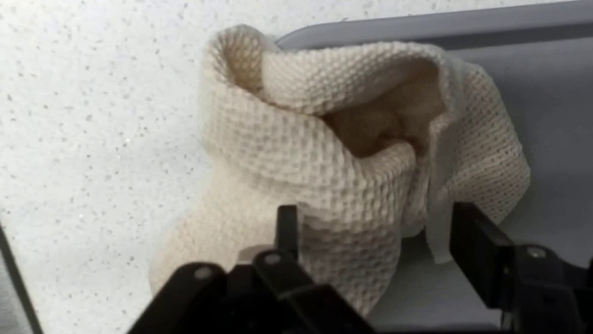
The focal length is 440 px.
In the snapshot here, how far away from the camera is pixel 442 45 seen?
24.7cm

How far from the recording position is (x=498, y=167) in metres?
0.240

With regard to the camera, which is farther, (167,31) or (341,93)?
(167,31)

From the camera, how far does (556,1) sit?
0.249 meters

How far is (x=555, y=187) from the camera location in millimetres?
278

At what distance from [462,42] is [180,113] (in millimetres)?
163

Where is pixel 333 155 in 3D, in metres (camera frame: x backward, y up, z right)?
(-0.166, 0.004, 0.014)

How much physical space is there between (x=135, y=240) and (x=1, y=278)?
9.1 centimetres

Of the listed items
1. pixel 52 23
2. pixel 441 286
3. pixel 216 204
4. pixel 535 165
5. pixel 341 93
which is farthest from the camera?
pixel 441 286

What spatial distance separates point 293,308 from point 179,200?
0.196 m

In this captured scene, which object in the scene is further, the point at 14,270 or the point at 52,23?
the point at 14,270

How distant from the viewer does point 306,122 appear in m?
0.168

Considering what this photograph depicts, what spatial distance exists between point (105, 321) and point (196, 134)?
14.7 centimetres

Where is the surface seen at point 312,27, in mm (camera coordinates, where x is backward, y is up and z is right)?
(-238, 74, 8)

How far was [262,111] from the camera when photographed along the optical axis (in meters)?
0.169

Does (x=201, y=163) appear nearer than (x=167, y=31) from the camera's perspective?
No

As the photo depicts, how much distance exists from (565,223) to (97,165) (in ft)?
0.971

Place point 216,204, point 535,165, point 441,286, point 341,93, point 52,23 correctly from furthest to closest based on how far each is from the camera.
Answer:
point 441,286
point 535,165
point 52,23
point 216,204
point 341,93

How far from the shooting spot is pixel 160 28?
0.804 feet

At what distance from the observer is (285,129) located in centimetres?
16.8

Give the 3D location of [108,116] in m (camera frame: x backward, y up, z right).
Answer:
(-0.258, 0.029, -0.109)

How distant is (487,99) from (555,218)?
114mm

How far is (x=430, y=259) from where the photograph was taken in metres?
0.289
